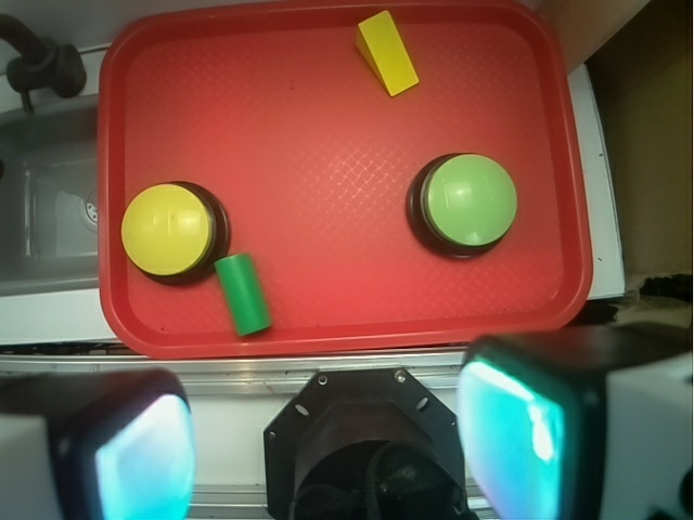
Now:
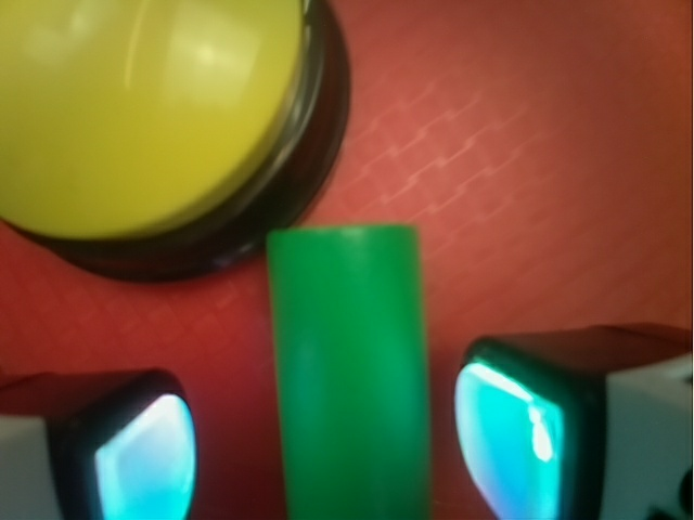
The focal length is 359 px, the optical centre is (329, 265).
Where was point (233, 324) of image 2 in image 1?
[209, 293]
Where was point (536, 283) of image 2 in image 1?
[302, 255]
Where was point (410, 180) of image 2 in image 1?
[254, 234]
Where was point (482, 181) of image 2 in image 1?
[276, 228]
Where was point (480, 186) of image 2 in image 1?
[276, 230]
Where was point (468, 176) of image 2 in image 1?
[272, 227]
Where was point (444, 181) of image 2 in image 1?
[264, 231]
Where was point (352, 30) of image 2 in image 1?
[224, 189]
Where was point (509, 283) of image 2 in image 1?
[293, 258]
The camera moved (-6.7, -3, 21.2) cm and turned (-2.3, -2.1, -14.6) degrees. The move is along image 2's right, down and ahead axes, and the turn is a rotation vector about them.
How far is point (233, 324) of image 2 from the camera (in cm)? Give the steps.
Same point in image 1: (209, 293)
Lens distortion: small
Without the rotation = (209, 293) rotated by (2.3, 2.1, 14.6) degrees = (222, 249)
Disparity in y = 249 - 324 = -75 px
Pixels from centre = 249 - 265 = -16 px
Depth = (focal length · move down - pixels from centre · move ahead) / disparity = (359 · (-3) - (-16) · 21.2) / (-75) = (-1077 - (-339.2)) / (-75) = -737.8 / (-75) = 9.8 cm
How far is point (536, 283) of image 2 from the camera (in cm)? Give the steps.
Same point in image 1: (302, 255)
Lens distortion: small
Without the rotation = (302, 255) rotated by (2.3, 2.1, 14.6) degrees = (320, 236)
Disparity in x = 320 - 536 = -216 px
Pixels from centre = 320 - 329 = -9 px
Depth = (focal length · move right - pixels from centre · move ahead) / disparity = (359 · (-6.7) - (-9) · 21.2) / (-216) = (-2405.3 - (-190.8)) / (-216) = -2214.5 / (-216) = 10.3 cm
